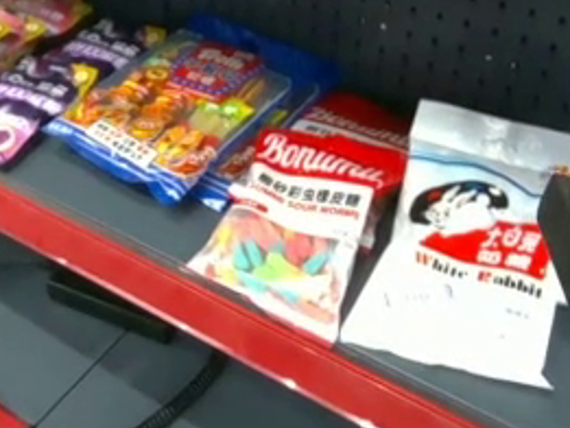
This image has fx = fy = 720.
Let me know how far beyond pixel (x=256, y=276) pixel (x=114, y=119) sits along the viewing direction.
A. 147 millimeters
B. 96 millimeters
C. 223 millimeters
B.
Is the distance from the camera to pixel (x=256, y=232) smaller than the distance from the camera to pixel (x=57, y=99)?
A. No
B. Yes
B.
How far is pixel (x=164, y=365) from where the picture was taken?
A. 970 millimeters
B. 6388 millimeters
C. 3408 millimeters
D. 1818 millimeters
A.
When you look at this photo, can you tell me which of the two, pixel (x=466, y=308) or pixel (x=151, y=339), is positioned farther away from the camera that took it?
A. pixel (x=151, y=339)
B. pixel (x=466, y=308)
A.
Give an estimate of the distance between pixel (x=164, y=365) and pixel (x=151, y=339).
A. 47 millimeters
B. 11 millimeters
C. 100 millimeters
D. 22 millimeters
A.
